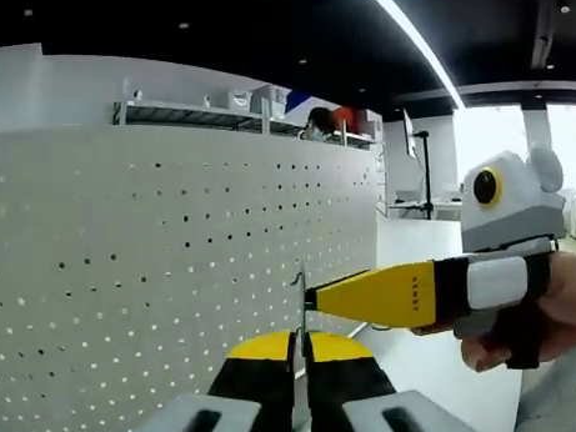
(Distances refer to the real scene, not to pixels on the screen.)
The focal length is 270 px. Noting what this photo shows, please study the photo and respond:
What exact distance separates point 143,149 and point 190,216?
82 millimetres

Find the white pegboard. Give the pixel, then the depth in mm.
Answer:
(143, 277), 218 mm

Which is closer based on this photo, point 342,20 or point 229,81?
point 342,20

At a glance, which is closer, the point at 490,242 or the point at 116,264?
the point at 490,242

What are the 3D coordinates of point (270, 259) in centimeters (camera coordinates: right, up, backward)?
(-2.2, -5.4, -33.0)

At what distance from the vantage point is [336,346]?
8.9 centimetres

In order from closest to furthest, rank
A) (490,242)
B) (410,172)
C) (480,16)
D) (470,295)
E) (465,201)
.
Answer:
1. (470,295)
2. (490,242)
3. (465,201)
4. (480,16)
5. (410,172)

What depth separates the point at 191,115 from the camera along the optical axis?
2394 millimetres

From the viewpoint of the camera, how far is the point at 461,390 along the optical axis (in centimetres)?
27.2

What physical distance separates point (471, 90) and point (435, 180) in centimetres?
203.8

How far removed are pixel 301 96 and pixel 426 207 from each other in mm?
2805

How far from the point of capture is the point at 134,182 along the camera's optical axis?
20.8 cm

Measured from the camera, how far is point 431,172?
489.3 centimetres

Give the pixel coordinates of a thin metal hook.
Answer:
[302,306]

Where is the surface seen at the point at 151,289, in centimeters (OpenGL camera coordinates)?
(-13.1, -7.1, -22.4)

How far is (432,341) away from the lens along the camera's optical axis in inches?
16.72

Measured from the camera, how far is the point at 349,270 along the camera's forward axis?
1.519 feet

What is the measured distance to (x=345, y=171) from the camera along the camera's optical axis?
438 millimetres

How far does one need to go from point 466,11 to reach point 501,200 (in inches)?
135.33
